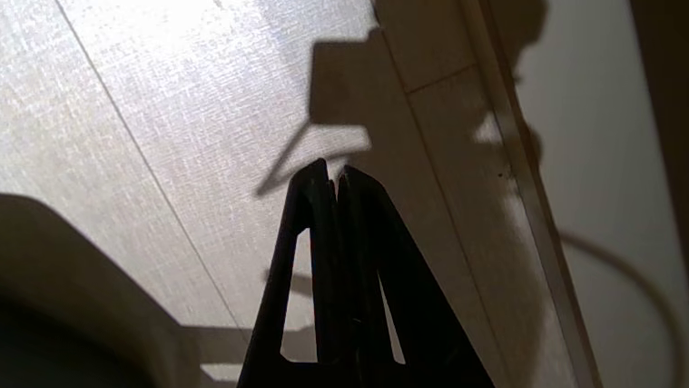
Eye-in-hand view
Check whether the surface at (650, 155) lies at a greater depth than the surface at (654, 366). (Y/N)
N.
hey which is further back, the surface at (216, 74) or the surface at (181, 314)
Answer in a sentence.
In this photo, of the surface at (216, 74) and the surface at (181, 314), the more distant one is the surface at (181, 314).
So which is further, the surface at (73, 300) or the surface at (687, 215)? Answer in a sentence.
Of the pair the surface at (73, 300) and the surface at (687, 215), the one farther out is the surface at (73, 300).
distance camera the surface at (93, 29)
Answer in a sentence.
In camera coordinates, the surface at (93, 29) has a depth of 0.405 metres.
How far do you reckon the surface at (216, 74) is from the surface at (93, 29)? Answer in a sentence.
The direct distance between the surface at (216, 74) and the surface at (93, 29) works out to 0.091 metres.
